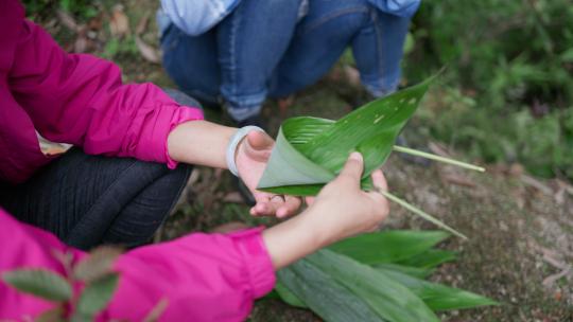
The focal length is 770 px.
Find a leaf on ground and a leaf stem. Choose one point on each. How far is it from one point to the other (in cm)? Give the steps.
Leaf on ground: at (388, 245), depth ≈ 140.4 cm
Leaf stem: at (436, 158), depth ≈ 103.6 cm
Gap across the image ≈ 15.9 cm
Depth gap = 140.4 − 103.6 = 36.8 cm
Distance = √(gap across the image² + depth gap²) = √(15.9² + 36.8²) = 40.1 cm
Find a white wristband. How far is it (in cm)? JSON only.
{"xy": [236, 144], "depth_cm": 113.2}
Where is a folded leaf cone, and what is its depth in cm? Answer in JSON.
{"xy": [336, 142], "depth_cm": 106.4}
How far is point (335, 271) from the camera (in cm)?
130.5
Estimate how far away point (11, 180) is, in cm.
118.4
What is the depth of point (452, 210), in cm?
161.9
